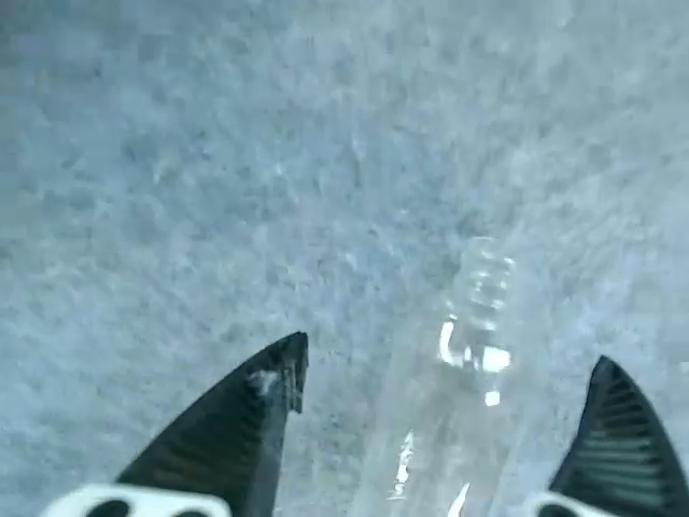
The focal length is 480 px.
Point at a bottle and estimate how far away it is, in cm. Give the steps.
Position in the image: (458, 382)
Edges: (388, 369), (526, 405)
Size in the image = √((526 − 388)² + (405 − 369)²) = 143 px
Actual size ≈ 4.9 cm
Distance = focal length × actual size ÷ size in the image = 480 × 4.9 ÷ 143 = 16.4 cm
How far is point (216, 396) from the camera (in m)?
0.097
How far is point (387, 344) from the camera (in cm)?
15.7
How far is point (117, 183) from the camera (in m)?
0.140
